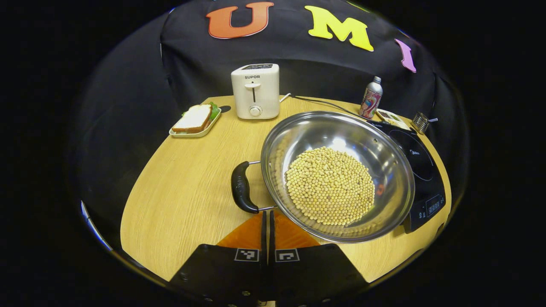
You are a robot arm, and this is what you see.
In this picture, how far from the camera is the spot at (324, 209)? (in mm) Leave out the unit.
183
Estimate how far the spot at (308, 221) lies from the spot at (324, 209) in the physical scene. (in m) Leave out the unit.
0.036
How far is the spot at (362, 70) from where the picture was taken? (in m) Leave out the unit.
0.419
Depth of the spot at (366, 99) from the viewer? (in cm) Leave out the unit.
34.1
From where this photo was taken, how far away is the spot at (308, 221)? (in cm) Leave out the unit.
16.5
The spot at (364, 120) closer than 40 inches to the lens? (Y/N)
Y
